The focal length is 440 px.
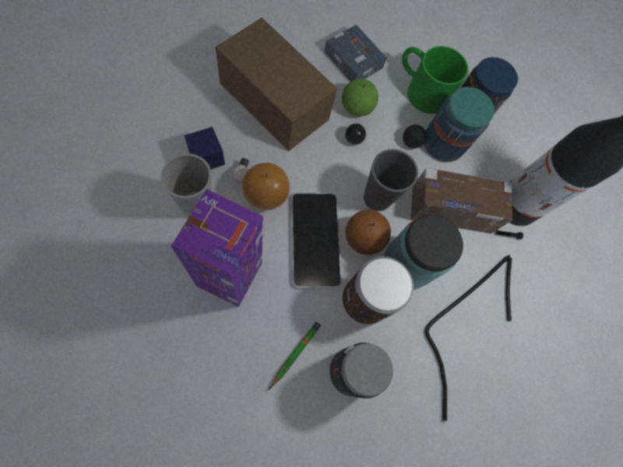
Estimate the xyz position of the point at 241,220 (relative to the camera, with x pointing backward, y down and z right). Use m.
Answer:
(-0.466, -0.014, -0.074)

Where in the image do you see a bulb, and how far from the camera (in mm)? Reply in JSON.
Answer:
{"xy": [240, 171], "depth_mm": 676}

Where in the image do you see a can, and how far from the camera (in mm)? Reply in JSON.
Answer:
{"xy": [378, 290], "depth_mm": 549}

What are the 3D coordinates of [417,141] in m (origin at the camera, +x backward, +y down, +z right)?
(-0.720, -0.151, 0.174)

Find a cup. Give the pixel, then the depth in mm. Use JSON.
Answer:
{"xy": [392, 176], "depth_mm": 685}

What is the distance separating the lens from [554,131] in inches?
31.38

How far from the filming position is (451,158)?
0.732m

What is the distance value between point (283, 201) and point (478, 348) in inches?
14.30

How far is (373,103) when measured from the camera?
0.721m

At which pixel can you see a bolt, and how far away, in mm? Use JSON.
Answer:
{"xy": [512, 234], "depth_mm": 709}

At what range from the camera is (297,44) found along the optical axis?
79.6 cm

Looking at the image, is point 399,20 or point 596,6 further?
point 596,6

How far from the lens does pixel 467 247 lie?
70.3 cm

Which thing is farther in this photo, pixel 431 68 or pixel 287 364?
pixel 431 68

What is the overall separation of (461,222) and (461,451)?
12.93 inches

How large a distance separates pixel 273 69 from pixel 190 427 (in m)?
0.521

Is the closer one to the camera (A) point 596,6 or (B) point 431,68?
(B) point 431,68

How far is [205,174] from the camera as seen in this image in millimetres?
619

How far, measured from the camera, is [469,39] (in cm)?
84.6

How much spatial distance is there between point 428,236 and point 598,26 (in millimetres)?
685

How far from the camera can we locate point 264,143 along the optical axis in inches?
28.47
